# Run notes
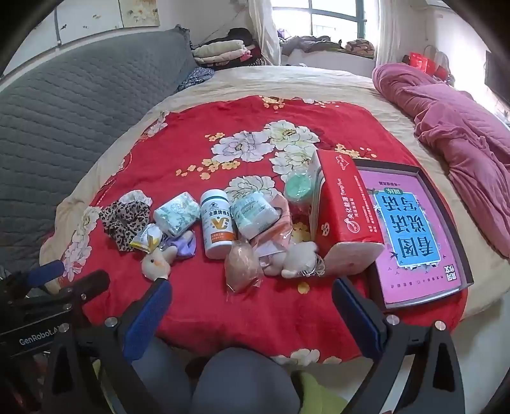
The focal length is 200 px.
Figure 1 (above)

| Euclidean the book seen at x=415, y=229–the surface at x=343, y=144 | 29.0 cm. |
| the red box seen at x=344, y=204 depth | 21.9 cm. |
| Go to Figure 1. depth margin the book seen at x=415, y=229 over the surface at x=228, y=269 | 3.9 cm. |
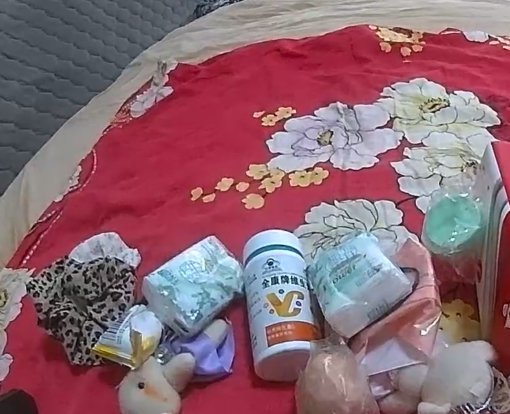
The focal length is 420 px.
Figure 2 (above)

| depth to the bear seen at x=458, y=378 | 19.0 cm. |
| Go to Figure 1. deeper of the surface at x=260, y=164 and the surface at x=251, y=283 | The surface at x=260, y=164. |
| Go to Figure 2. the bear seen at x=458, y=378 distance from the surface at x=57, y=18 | 104.8 cm. |
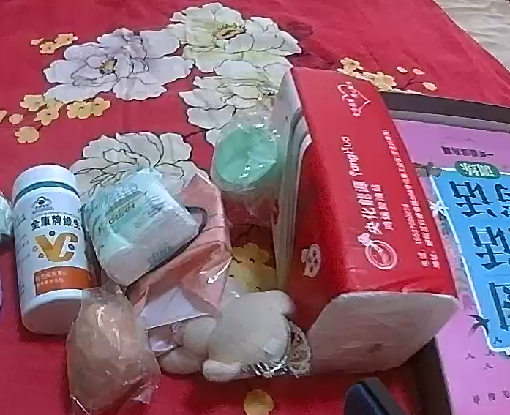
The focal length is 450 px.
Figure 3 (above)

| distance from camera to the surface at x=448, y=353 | 25.6 cm. |
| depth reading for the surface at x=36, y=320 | 22.6 cm. |
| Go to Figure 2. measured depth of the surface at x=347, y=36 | 67.2 cm. |
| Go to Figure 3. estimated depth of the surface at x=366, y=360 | 23.6 cm. |
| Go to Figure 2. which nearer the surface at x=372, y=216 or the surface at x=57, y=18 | The surface at x=372, y=216. |
